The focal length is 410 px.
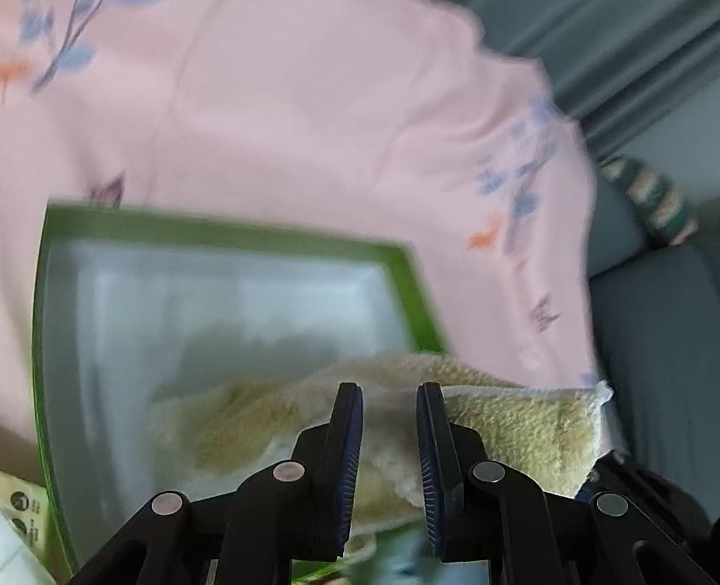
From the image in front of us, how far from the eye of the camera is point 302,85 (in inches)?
14.47

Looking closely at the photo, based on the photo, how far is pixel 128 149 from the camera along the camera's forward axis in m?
0.277

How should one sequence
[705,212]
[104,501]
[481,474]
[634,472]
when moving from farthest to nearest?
[705,212]
[104,501]
[634,472]
[481,474]

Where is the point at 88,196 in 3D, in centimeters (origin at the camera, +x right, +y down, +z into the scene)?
(-19.4, -6.7, 23.5)

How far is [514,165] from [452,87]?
0.488 feet

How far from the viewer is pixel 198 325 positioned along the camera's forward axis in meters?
0.256

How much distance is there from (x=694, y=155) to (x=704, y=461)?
983 millimetres

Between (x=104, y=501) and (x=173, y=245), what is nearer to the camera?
(x=104, y=501)

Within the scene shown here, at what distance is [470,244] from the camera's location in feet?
1.700

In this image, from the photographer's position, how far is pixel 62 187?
0.727 feet

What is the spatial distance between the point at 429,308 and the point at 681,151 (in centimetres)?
131.2

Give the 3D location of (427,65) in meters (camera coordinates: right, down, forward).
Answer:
(0.074, -0.262, 0.411)

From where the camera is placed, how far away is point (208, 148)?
336mm

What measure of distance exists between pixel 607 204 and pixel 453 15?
2.105 ft

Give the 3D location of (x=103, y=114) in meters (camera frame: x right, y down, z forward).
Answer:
(-0.223, -0.150, 0.272)

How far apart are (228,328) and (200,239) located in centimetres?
6.9

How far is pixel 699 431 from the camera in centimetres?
58.8

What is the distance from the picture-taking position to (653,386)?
656 mm

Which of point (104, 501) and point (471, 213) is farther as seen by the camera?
point (471, 213)

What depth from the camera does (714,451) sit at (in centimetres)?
56.1

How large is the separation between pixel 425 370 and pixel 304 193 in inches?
11.20

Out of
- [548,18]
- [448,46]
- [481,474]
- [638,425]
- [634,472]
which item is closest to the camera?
[481,474]
